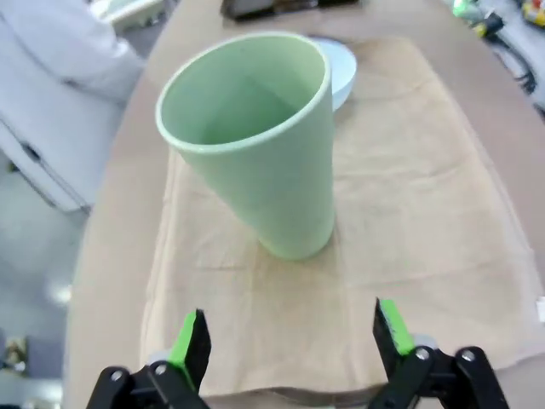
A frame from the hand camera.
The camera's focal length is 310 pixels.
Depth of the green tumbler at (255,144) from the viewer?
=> 11.5 centimeters
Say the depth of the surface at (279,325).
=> 23.5 centimeters
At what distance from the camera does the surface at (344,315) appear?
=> 22.7 centimeters
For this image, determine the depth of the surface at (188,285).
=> 26.2 centimeters
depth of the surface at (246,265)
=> 26.6 centimeters
